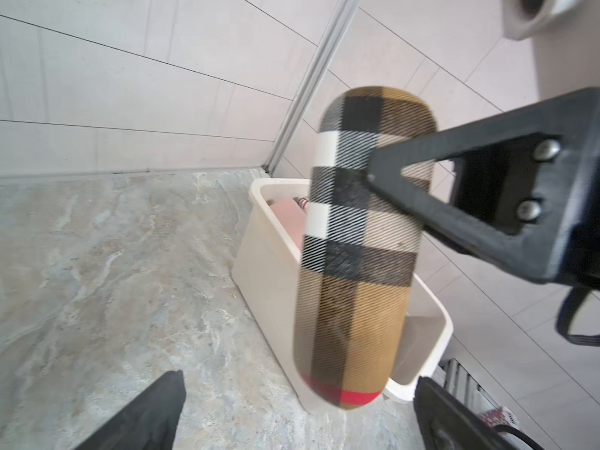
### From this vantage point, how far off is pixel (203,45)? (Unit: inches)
18.2 in or so.

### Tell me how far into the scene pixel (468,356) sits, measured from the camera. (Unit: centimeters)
Maybe 58.6 cm.

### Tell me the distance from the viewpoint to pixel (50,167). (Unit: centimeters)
Its depth is about 41.9 cm.

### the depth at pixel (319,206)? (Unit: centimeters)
Somewhere near 12.1 cm.

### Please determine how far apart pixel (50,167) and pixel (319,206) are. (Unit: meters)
About 0.519 m.

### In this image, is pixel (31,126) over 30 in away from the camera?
no

